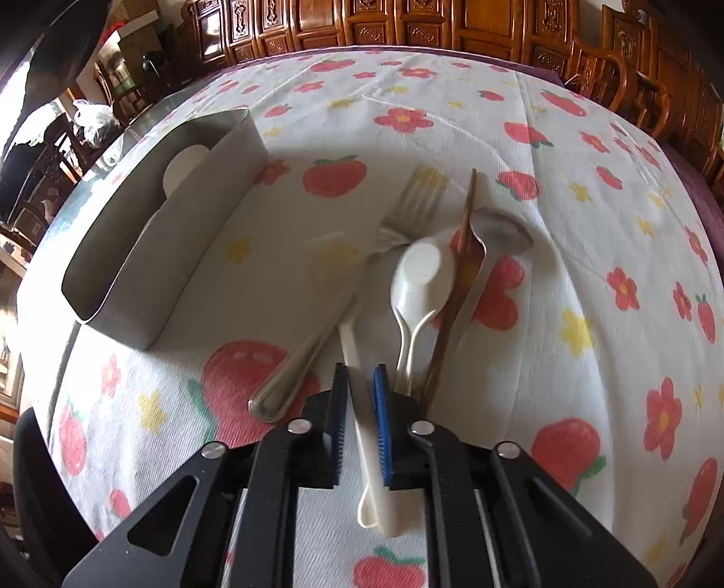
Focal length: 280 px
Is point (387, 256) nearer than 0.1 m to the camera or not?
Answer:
No.
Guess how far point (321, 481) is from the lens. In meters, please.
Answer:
I'd estimate 0.066 m.
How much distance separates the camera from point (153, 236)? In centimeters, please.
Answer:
Approximately 13.0 cm.
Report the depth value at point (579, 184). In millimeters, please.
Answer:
I'd say 169 mm.
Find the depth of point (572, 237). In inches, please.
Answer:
Depth: 5.8 in.
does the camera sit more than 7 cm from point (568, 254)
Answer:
Yes.
